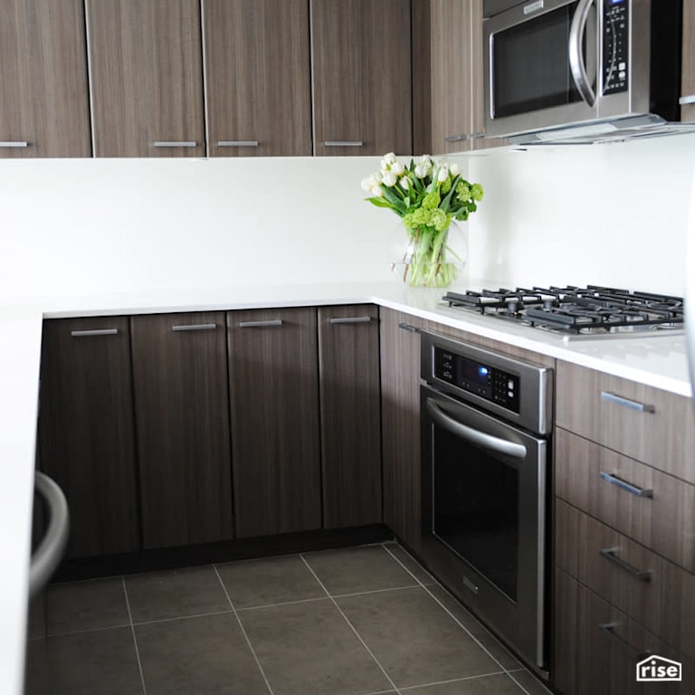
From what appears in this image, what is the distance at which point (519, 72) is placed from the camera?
2789mm

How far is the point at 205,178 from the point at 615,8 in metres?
1.90

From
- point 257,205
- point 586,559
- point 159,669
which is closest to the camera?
point 586,559

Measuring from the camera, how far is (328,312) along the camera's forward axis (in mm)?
3365

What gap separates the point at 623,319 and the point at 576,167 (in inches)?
41.6

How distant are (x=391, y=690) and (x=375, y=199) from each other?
1.83 m

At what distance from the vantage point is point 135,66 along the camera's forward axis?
11.1 ft

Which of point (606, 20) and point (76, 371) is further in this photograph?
point (76, 371)

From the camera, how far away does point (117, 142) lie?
3.40 metres

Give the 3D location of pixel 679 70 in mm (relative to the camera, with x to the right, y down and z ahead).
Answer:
(768, -642, 2223)

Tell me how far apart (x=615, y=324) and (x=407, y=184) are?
1.40m

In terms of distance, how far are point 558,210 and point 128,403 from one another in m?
1.63

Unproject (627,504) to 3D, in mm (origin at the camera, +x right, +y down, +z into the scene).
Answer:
(570, 319, 1952)

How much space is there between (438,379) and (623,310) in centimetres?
61

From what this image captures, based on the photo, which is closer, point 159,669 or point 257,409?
point 159,669

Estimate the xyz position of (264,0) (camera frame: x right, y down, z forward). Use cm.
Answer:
(-30, -126, 349)

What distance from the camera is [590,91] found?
240 centimetres

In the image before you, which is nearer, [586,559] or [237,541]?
[586,559]

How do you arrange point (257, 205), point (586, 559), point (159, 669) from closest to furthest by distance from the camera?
point (586, 559) → point (159, 669) → point (257, 205)

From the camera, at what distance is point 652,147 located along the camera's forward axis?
9.23ft

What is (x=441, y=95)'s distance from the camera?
3.56m

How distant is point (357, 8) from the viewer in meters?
3.60

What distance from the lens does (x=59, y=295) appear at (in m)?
3.65
